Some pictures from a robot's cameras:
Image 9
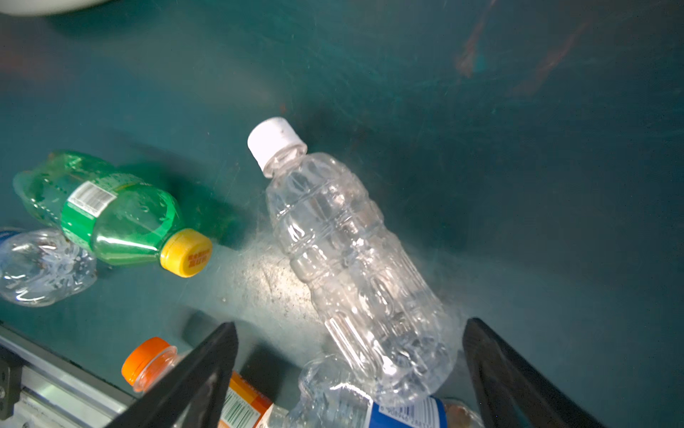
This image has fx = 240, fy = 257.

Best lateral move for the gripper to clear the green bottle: right.
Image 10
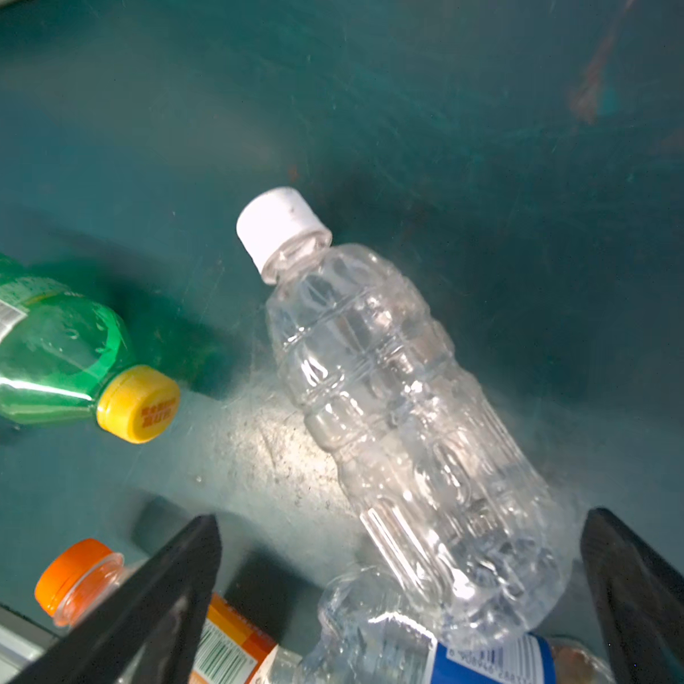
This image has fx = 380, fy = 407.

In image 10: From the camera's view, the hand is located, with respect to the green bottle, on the right.
